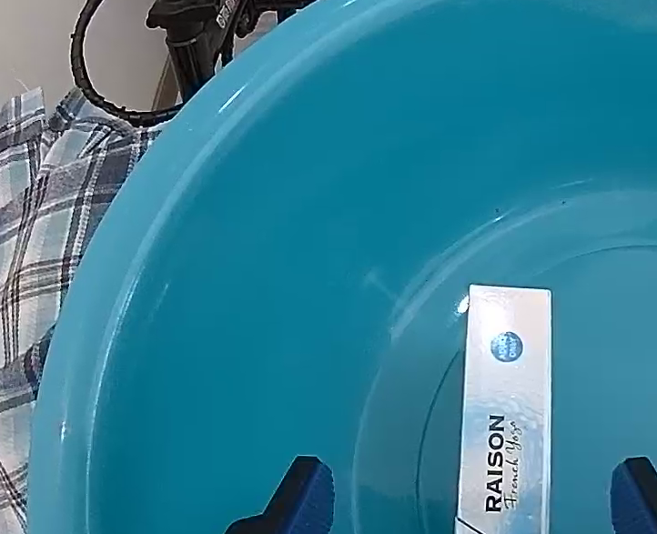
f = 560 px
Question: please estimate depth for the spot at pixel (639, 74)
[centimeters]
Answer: 16.5

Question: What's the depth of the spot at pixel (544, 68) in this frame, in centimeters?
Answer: 16.5

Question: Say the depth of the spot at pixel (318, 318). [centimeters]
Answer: 17.0

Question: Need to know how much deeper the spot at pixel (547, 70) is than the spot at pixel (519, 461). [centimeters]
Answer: 4.4

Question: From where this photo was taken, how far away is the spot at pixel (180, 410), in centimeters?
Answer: 13.3

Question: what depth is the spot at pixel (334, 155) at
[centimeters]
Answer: 15.8

